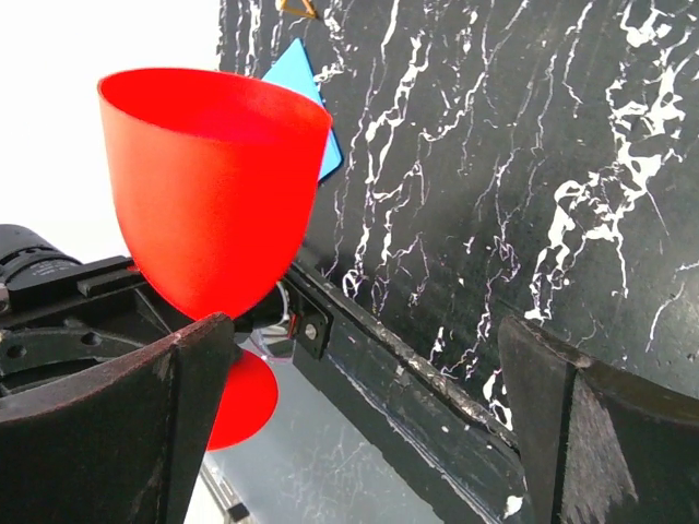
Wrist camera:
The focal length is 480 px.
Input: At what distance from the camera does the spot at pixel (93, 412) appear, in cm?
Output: Roughly 8.1 cm.
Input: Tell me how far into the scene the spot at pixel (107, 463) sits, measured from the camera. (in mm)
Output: Roughly 85 mm.
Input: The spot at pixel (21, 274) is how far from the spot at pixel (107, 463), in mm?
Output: My estimate is 270 mm.
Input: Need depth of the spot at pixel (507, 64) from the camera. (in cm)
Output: The depth is 35.7 cm.
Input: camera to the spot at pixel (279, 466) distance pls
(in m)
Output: Somewhere near 0.738 m.
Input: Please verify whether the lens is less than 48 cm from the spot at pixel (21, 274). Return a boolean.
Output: True
